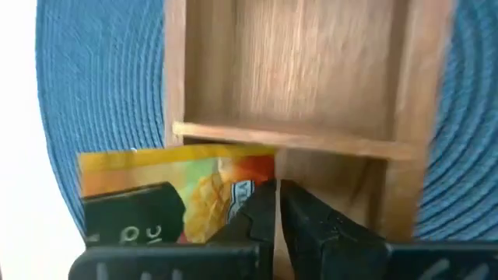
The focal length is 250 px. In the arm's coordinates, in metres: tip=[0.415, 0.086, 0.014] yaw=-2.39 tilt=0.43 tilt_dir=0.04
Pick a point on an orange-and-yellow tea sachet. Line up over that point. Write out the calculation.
Orange-and-yellow tea sachet: at (179, 175)
Going straight down, the gripper lands at: (280, 180)
Error right in the picture ≈ -0.021 m
Error up in the picture ≈ 0.011 m
Picture right, in the arm's axes = (cos(yaw), sin(yaw)) = (cos(-2.39), sin(-2.39)) = (-0.731, -0.683)
Picture up, in the arm's axes = (-sin(yaw), cos(yaw)) = (0.683, -0.731)
Move = error right × picture right + error up × picture up = -0.021 × (-0.731, -0.683) + 0.011 × (0.683, -0.731) = (0.023, 0.006) m
Goal = tip + move = (0.415, 0.086) + (0.023, 0.006) = (0.438, 0.092) m
Length of the move = √(0.023² + 0.006²) = 0.024 m
Already lined up (within 0.02 m)? 0.024 ≥ 0.02, so no
